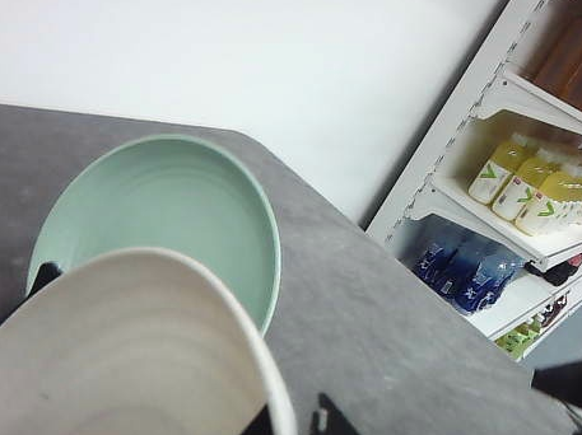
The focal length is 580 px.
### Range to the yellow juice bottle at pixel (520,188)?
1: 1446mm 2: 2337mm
1: 1446mm

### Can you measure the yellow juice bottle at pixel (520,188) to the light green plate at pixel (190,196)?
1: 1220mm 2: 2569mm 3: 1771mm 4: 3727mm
1: 1220mm

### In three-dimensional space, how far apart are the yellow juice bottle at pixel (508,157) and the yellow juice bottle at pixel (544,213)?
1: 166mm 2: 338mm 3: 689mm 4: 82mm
1: 166mm

